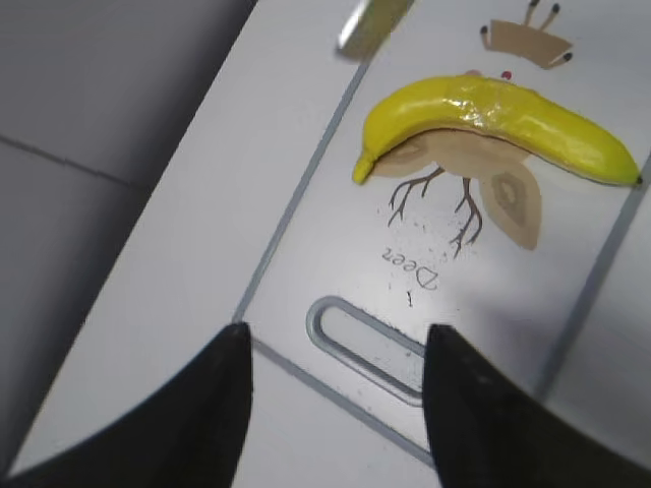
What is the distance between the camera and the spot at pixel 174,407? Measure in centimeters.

8.1 cm

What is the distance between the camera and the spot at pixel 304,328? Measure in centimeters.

38.1 cm

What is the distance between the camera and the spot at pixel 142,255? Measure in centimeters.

44.7 cm

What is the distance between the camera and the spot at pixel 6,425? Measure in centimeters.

48.4 cm

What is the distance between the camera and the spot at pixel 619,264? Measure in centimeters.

31.8 cm

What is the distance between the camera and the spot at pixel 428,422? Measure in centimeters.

11.4 cm

